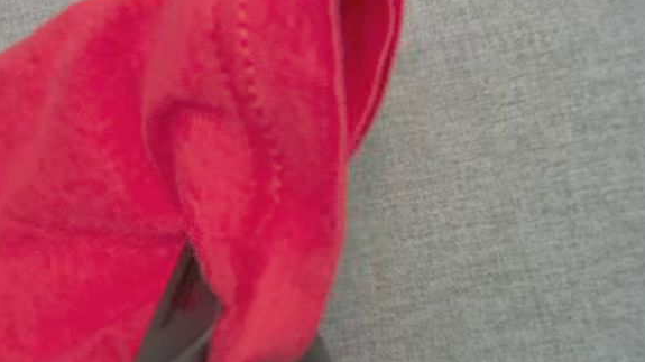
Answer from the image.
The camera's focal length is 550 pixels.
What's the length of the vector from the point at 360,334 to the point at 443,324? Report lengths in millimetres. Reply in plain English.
I get 19 mm.
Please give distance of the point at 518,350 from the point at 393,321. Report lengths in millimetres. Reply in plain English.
Roughly 29 mm.
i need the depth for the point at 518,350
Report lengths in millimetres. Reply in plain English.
Depth: 137 mm.
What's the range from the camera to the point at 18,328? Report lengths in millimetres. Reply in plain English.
About 127 mm.
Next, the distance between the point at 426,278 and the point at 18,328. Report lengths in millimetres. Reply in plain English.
Around 103 mm, point to point.
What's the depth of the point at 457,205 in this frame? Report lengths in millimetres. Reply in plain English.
Depth: 144 mm.
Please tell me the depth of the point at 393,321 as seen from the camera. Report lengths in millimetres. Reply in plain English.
Close to 138 mm.
